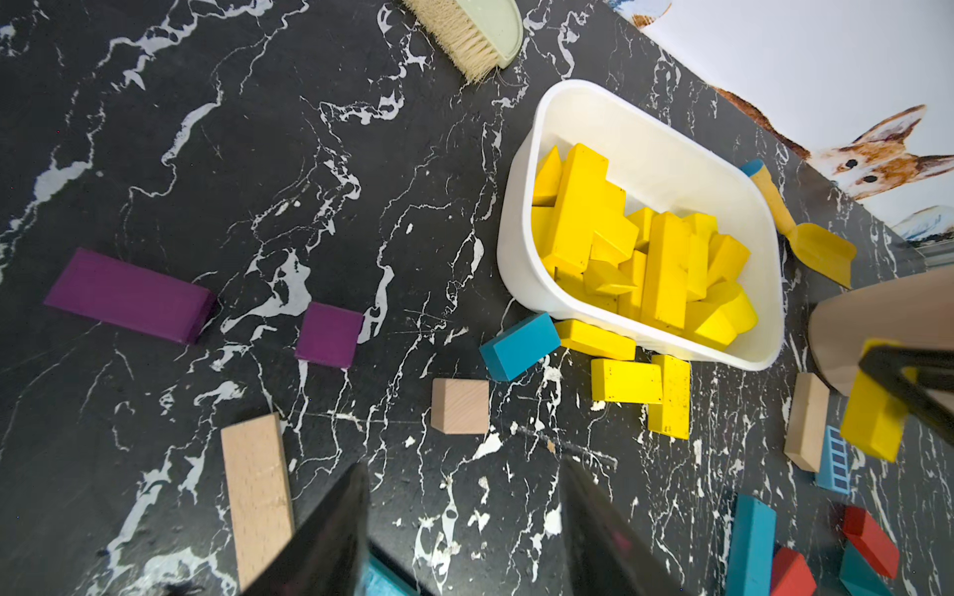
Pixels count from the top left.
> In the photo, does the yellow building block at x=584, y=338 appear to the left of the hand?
no
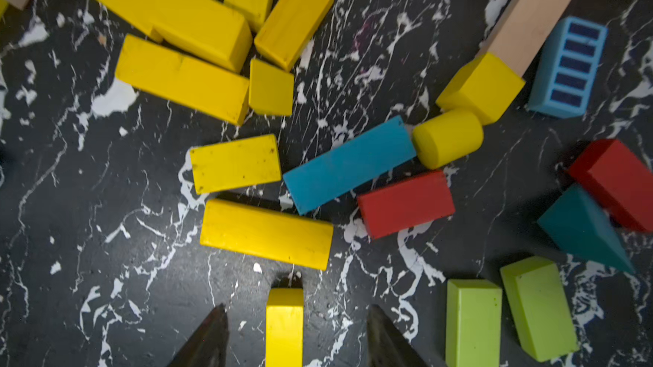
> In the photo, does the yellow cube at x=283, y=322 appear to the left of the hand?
yes
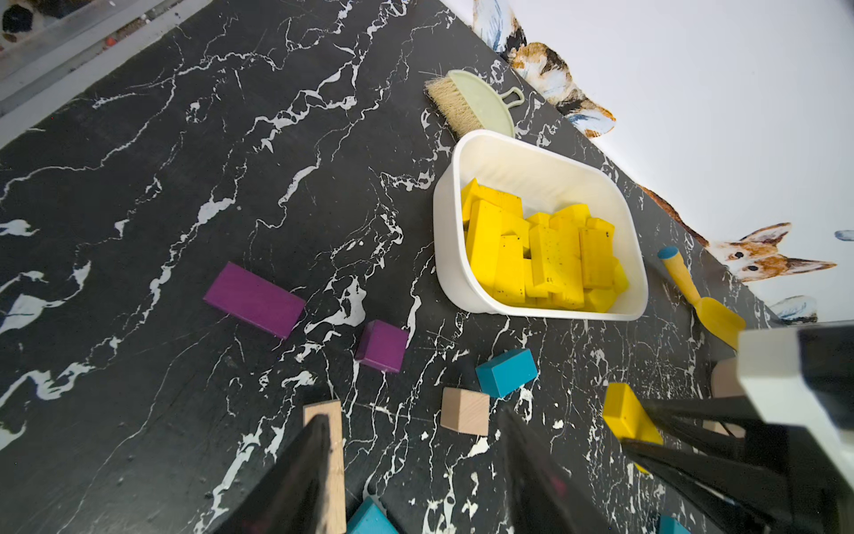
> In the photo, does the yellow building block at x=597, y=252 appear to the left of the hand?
no
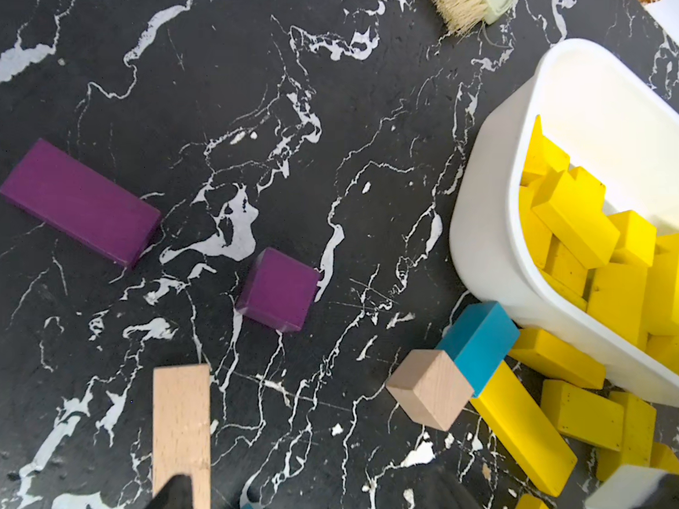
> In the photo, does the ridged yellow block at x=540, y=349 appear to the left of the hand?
no
